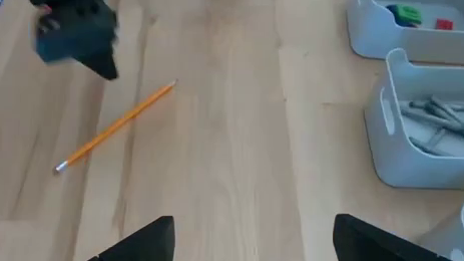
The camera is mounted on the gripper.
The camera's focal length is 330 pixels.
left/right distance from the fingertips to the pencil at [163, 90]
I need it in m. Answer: 0.086 to the left
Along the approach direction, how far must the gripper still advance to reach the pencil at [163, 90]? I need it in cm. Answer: 33.2
